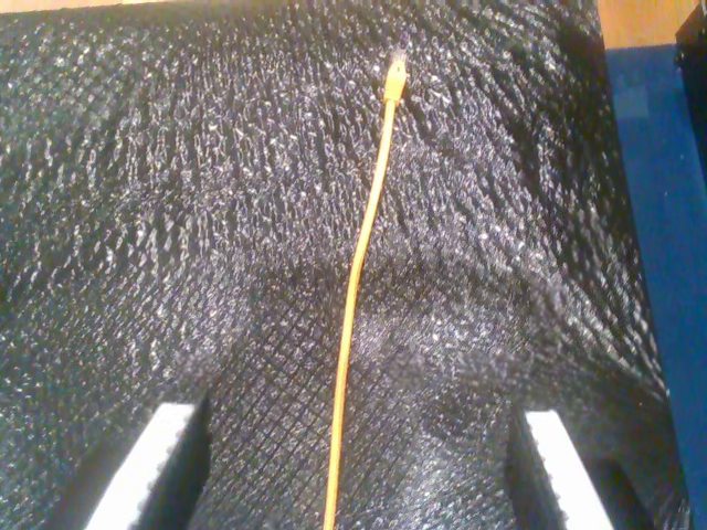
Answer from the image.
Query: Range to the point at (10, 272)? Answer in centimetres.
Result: 41.7 cm
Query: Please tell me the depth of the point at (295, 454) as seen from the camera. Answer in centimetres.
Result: 40.2 cm
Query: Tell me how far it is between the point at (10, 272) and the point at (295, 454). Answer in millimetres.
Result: 208 mm
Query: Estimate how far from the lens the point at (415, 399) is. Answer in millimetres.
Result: 411 mm
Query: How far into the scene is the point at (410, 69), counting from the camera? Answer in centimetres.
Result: 44.9 cm
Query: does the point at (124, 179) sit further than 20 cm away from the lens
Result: yes
